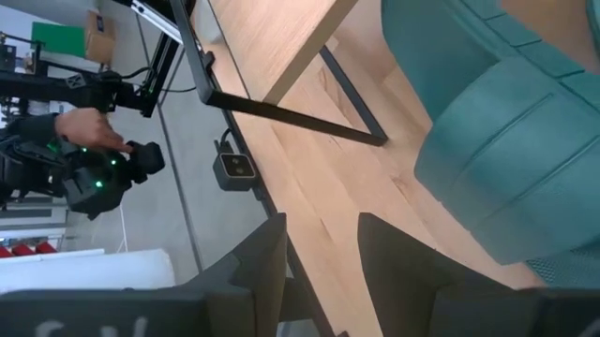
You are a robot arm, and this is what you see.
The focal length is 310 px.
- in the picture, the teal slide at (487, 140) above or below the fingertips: above
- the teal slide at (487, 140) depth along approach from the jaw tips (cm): 2.9
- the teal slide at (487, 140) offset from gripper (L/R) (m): right by 0.069
